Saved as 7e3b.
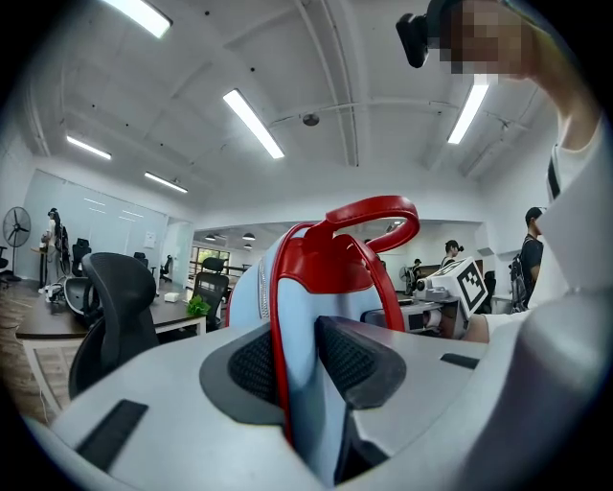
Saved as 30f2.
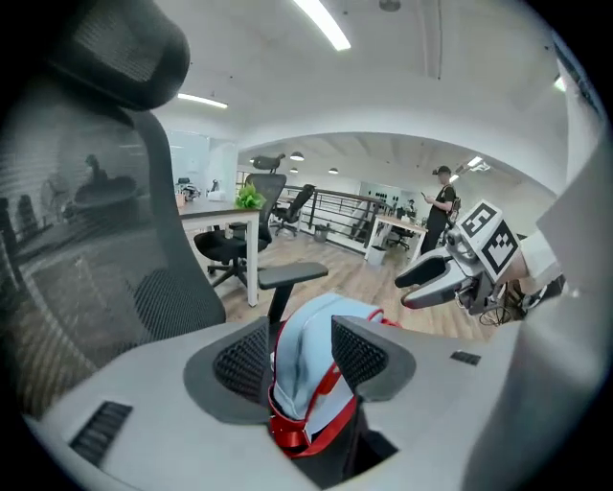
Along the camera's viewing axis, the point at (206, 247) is 0.95m out.
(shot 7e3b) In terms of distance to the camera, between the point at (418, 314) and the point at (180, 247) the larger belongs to the point at (180, 247).
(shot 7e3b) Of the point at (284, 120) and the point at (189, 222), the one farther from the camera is the point at (189, 222).
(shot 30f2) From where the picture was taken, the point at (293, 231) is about 3.02m away.
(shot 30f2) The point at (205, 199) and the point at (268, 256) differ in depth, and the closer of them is the point at (205, 199).
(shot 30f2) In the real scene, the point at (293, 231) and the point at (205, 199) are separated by 2.14m, point to point.
